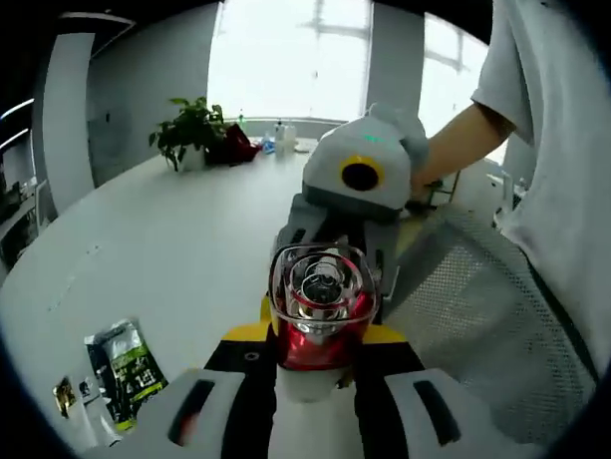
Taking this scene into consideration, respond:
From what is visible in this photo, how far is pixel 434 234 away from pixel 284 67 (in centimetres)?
240.8

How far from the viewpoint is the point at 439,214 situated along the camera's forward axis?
0.196 m

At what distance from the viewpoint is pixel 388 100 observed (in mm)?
1893

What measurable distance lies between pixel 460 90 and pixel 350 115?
1600mm

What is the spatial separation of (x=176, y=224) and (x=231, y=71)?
7.434 ft

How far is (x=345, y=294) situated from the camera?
0.074 metres

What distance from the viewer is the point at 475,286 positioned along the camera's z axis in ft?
0.476

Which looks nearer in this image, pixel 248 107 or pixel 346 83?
pixel 346 83

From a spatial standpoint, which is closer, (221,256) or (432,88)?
(221,256)

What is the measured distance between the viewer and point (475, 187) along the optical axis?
7.240 ft

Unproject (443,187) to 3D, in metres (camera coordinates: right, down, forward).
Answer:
(1.666, -0.514, 2.142)

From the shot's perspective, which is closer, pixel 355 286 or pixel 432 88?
pixel 355 286

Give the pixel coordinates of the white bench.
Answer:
(169, 237)

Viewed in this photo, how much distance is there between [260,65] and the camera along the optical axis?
1.771m

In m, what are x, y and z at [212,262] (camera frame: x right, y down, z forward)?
(-0.169, 0.061, 0.357)

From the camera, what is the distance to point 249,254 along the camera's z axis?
0.384 metres

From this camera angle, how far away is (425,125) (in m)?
2.021

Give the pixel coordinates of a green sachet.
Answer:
(125, 367)

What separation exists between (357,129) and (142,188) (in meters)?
0.899
